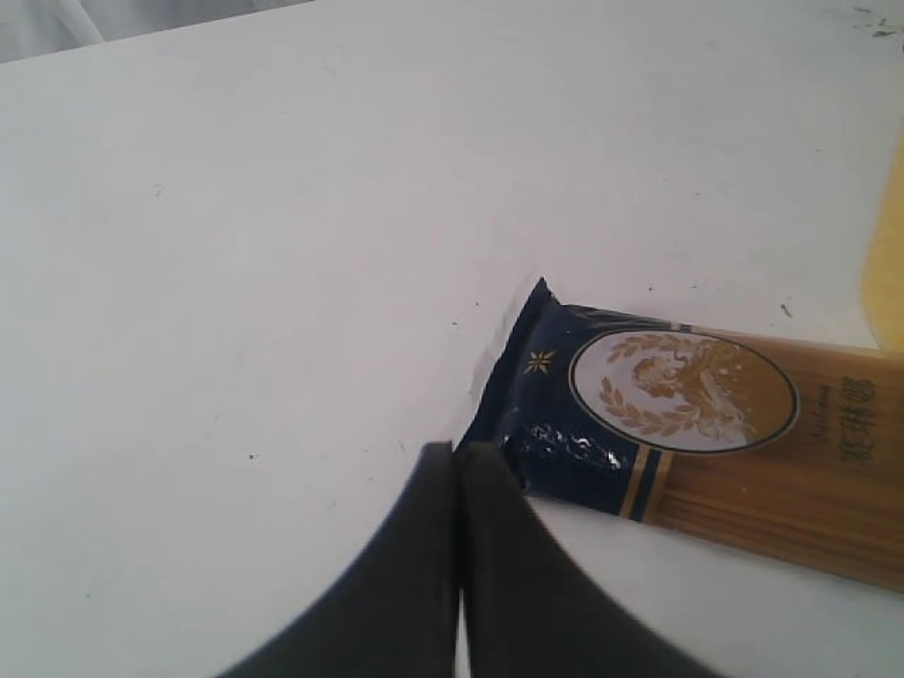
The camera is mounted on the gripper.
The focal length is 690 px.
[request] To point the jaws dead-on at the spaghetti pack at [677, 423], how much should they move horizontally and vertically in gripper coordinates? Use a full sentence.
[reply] To line the gripper up with the spaghetti pack at [677, 423] in its own frame, it should move 7.2 centimeters right and 4.3 centimeters down.
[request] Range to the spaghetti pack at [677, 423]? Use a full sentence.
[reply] The spaghetti pack at [677, 423] sits 22.7 centimeters from the camera.
